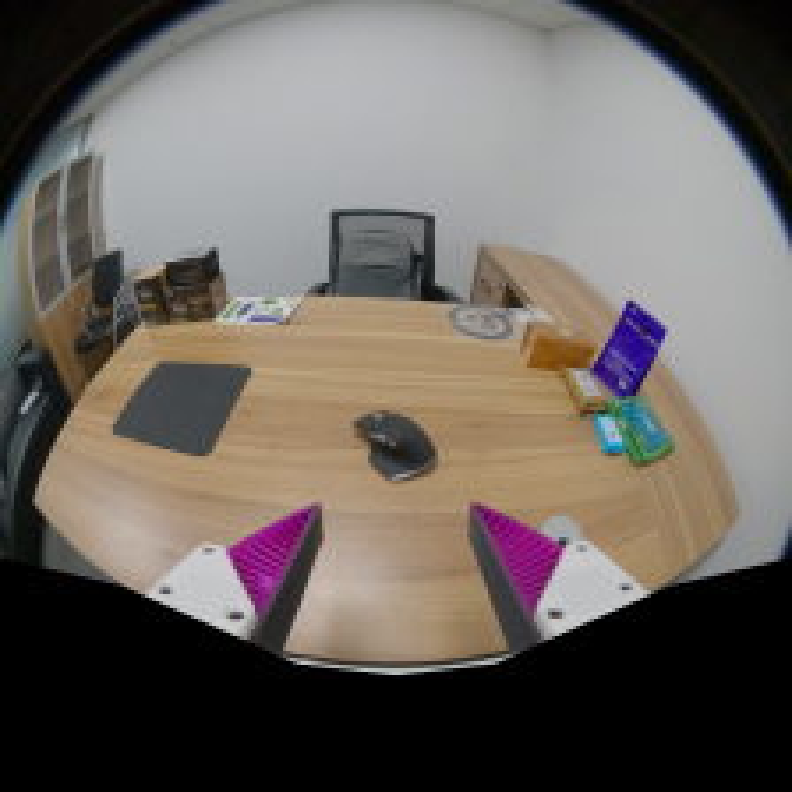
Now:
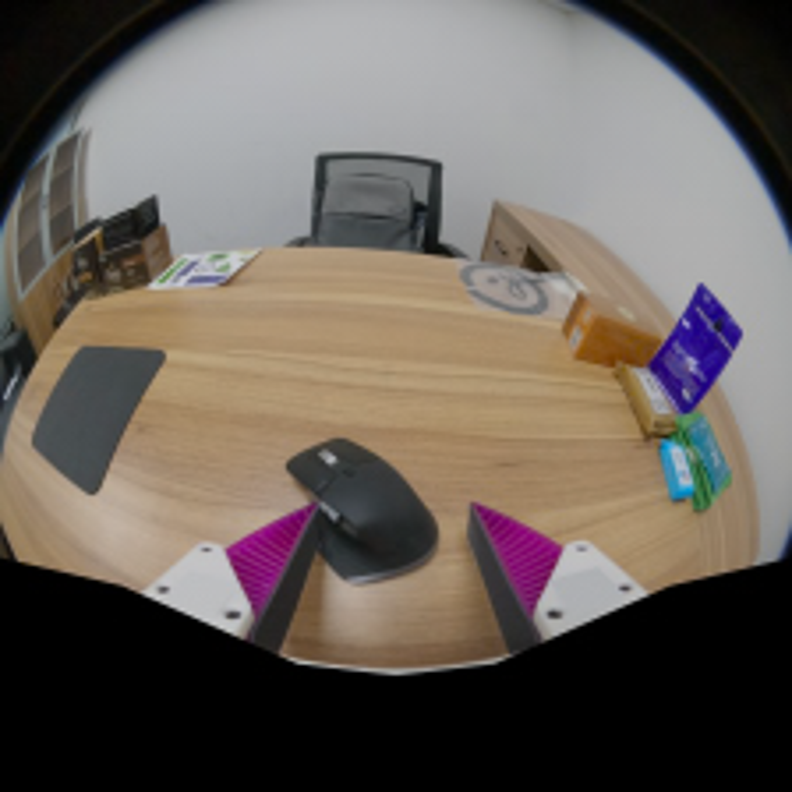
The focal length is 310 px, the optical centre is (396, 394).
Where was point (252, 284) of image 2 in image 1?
[304, 324]
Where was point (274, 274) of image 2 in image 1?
[318, 317]
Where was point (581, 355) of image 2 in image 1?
[532, 363]
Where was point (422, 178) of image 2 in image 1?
[419, 231]
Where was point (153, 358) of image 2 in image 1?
[241, 372]
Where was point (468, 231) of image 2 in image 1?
[458, 273]
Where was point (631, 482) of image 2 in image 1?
[566, 439]
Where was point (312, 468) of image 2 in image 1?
[369, 421]
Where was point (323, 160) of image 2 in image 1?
[337, 216]
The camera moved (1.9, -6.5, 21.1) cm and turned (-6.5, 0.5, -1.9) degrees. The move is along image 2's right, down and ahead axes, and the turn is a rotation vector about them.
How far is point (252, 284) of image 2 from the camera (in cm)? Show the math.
Match in image 1: (304, 324)
Lens distortion: too large to triangulate
Depth by eye ≈ 41.5 cm
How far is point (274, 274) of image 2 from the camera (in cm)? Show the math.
Match in image 1: (318, 317)
Lens distortion: too large to triangulate
Depth by eye ≈ 44.0 cm
